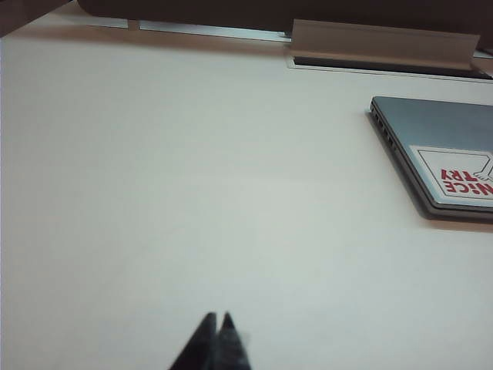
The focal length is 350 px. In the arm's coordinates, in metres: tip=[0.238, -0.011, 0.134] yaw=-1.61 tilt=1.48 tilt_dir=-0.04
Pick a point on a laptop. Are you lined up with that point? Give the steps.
Laptop: pixel (439, 154)
Going straight down, the gripper lands: below the image
Error right in the image ~ 0.210 m
Error up in the image ~ 0.272 m
Image right, in the arm's axes = (cos(yaw), sin(yaw)) = (cos(-1.61), sin(-1.61)) = (-0.039, -0.999)
Image up, in the arm's axes = (-sin(yaw), cos(yaw)) = (0.999, -0.039)
Move = error right * image right + error up * image up = 0.210 * (-0.039, -0.999) + 0.272 * (0.999, -0.039) = (0.264, -0.220) m
Target = tip + move = (0.238, -0.011) + (0.264, -0.220) = (0.502, -0.231) m
Length of the move = sqrt(0.264**2 + (-0.220)**2) = 0.344 m
Lined up (within 0.02 m)? 0.344 >= 0.02, so no
